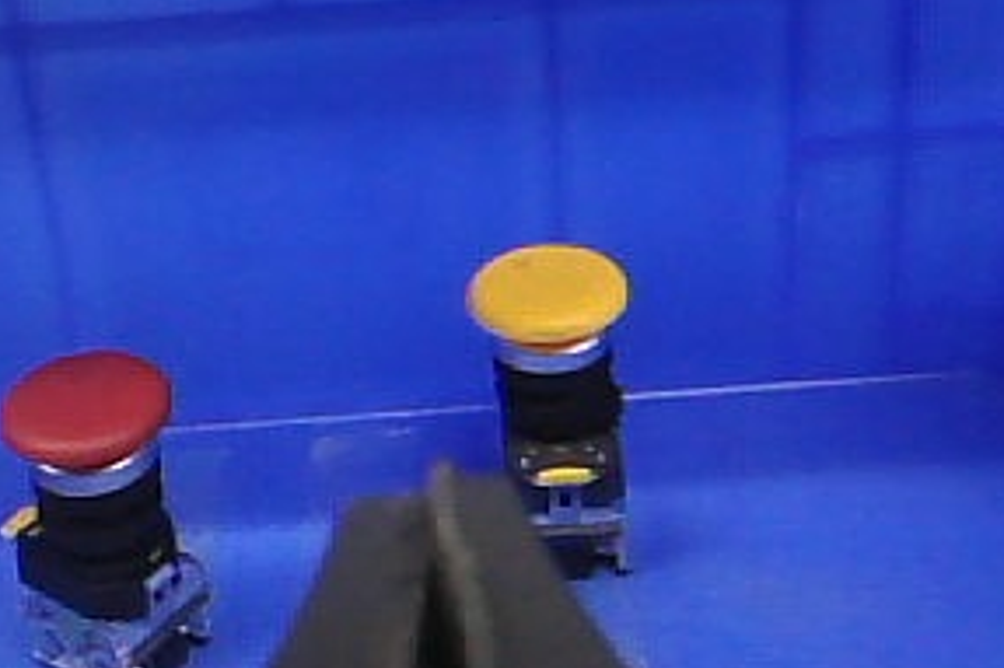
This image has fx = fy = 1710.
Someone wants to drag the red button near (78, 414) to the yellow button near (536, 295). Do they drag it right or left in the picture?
Right

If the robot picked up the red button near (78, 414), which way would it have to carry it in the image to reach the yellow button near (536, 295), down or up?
Up

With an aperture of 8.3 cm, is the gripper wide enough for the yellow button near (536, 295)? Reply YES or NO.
YES

